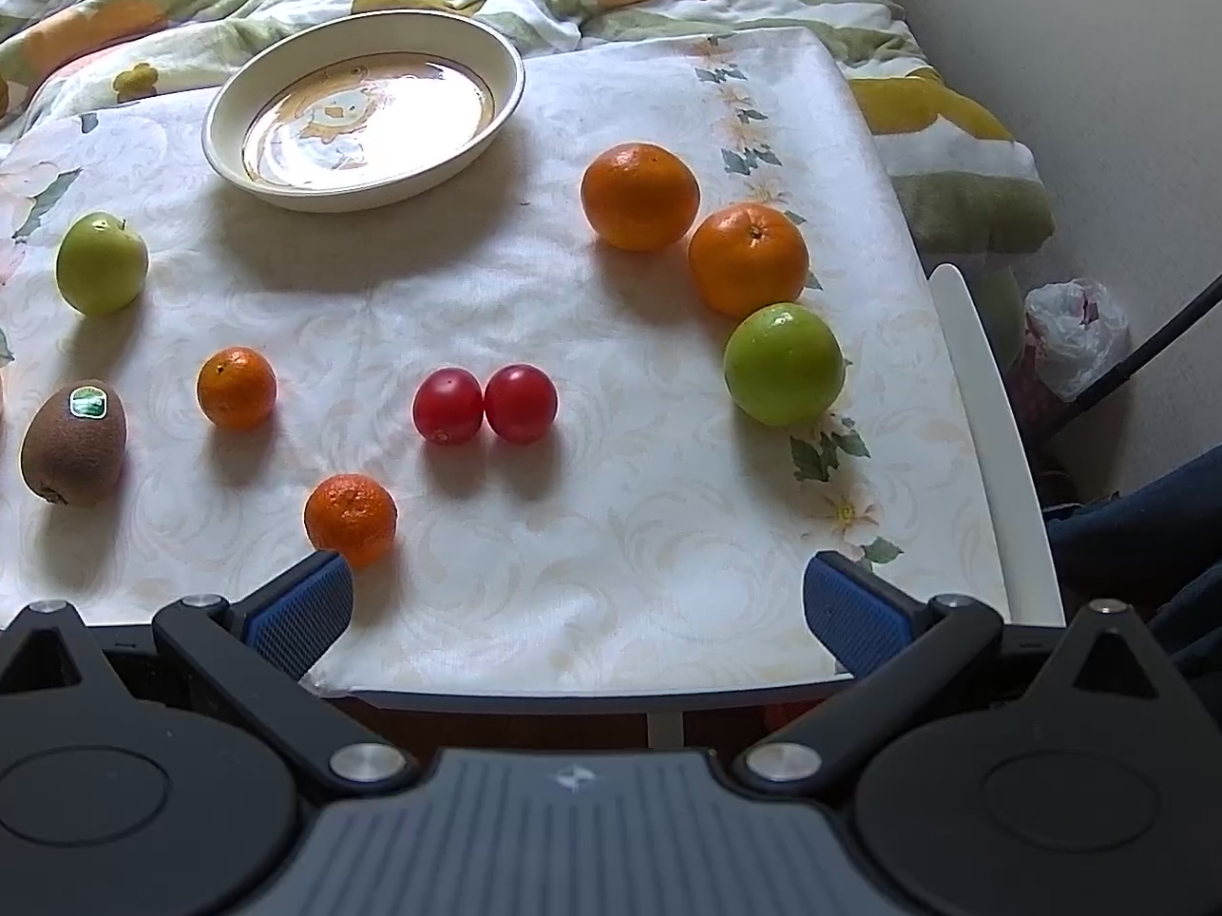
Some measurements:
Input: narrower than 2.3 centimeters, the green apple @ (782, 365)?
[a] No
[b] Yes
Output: [a]
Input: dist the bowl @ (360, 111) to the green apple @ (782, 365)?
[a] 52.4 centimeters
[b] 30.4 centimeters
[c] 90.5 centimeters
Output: [b]
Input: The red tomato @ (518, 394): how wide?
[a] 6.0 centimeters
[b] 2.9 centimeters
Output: [b]
